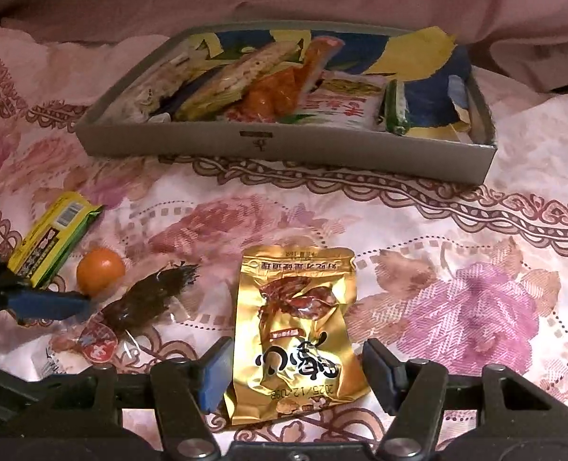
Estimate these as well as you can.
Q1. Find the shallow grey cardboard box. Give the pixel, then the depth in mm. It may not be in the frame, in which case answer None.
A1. column 296, row 143, 245mm

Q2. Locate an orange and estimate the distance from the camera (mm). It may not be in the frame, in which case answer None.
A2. column 100, row 269, 202mm

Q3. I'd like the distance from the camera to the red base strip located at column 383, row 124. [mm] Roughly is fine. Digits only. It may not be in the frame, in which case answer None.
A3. None

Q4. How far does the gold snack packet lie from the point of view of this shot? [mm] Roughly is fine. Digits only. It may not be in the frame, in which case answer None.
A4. 145

